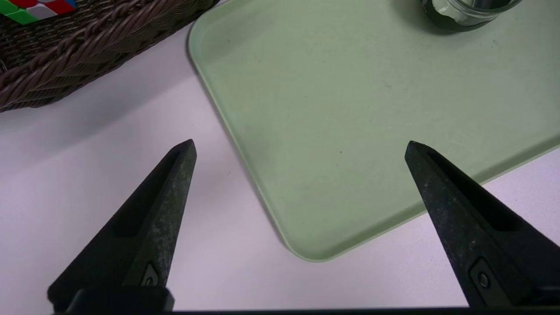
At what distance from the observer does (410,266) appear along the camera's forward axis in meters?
0.274

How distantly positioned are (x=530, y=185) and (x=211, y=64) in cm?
33.5

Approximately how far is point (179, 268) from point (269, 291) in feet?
0.307

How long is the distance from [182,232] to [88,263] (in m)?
0.231

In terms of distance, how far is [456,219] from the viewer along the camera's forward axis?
0.281 ft

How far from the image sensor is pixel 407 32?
0.905 feet

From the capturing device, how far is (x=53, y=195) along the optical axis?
0.292 metres

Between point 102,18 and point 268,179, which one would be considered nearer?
point 102,18

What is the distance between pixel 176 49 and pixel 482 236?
29.8cm

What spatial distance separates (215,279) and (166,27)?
24.7 centimetres

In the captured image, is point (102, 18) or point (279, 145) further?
point (279, 145)

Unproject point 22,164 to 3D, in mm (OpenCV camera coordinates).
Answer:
(-270, 5, 294)

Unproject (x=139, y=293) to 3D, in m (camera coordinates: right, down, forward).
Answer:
(-0.029, 0.028, 0.059)

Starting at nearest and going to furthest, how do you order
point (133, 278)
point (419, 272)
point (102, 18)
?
point (133, 278) < point (102, 18) < point (419, 272)

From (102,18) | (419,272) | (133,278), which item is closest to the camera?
(133,278)

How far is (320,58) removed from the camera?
280 millimetres

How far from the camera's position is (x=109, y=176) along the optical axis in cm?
28.9

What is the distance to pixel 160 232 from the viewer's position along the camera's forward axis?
0.084 metres

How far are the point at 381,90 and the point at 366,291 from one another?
0.649 feet

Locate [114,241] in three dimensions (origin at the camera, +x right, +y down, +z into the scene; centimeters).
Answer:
(-4.3, 2.1, 7.2)

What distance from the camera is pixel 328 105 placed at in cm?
27.9

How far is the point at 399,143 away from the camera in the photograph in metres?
0.275
